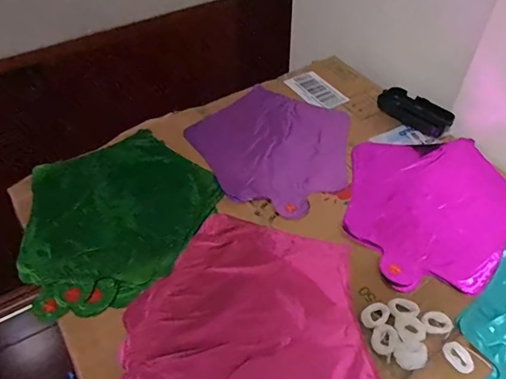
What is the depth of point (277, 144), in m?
0.590
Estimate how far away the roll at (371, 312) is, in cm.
43.1
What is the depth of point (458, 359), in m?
0.396
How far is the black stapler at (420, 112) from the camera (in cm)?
64.0
